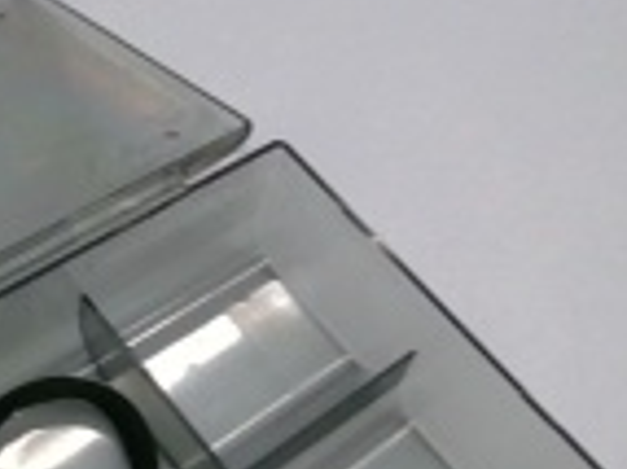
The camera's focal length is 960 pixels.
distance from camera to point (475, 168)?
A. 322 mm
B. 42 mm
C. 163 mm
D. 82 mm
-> A
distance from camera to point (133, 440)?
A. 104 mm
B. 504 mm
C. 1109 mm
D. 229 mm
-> D
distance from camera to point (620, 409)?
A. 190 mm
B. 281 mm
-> B
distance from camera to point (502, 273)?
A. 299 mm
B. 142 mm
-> A
